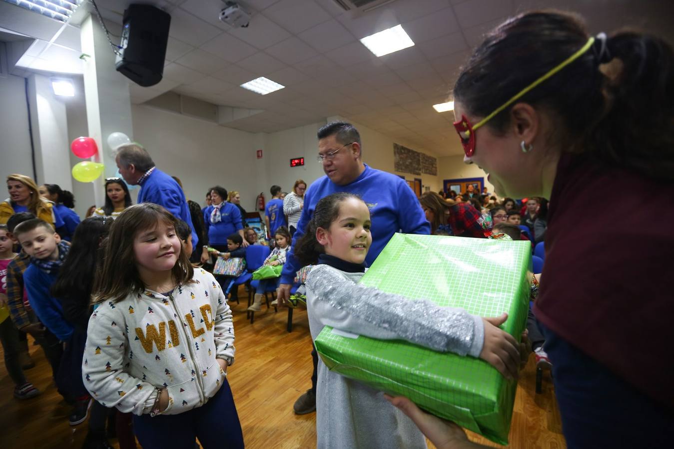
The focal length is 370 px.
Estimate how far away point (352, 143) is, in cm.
188.8
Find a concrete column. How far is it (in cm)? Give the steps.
Location: (103, 96)
Edges: (95, 17), (102, 203)
Apparent size = √((102 − 95)² + (203 − 17)²) = 186 px
True size ≈ 191.1 cm
Distance from the camera = focal length × true size / apparent size = 370 × 191.1 / 186 = 380.1 cm
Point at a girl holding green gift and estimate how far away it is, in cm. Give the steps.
Location: (273, 262)
Edges: (254, 311), (287, 228)
Apparent size = √((287 − 254)² + (311 − 228)²) = 89 px
True size ≈ 98.1 cm
Distance from the camera = focal length × true size / apparent size = 370 × 98.1 / 89 = 407.8 cm
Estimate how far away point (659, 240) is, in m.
0.672
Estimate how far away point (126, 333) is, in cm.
137.7
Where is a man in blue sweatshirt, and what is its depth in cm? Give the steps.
Location: (374, 194)
Edges: (301, 412), (360, 136)
Apparent size = √((360 − 301)² + (412 − 136)²) = 282 px
True size ≈ 145.9 cm
Distance from the camera = focal length × true size / apparent size = 370 × 145.9 / 282 = 191.4 cm
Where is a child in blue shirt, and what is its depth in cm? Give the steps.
Location: (52, 307)
Edges: (32, 220), (78, 422)
Apparent size = √((78 − 32)² + (422 − 220)²) = 207 px
True size ≈ 115.6 cm
Distance from the camera = focal length × true size / apparent size = 370 × 115.6 / 207 = 206.6 cm
